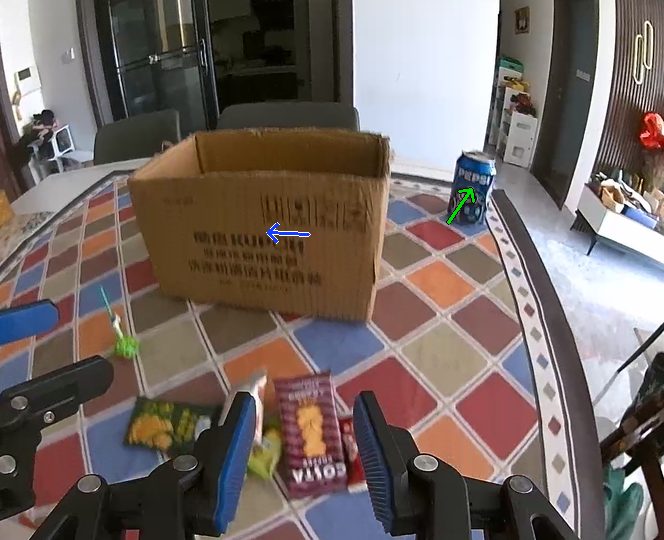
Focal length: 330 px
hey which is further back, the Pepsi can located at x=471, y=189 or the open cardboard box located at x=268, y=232 the Pepsi can
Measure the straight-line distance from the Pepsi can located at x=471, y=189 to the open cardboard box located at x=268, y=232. 326 mm
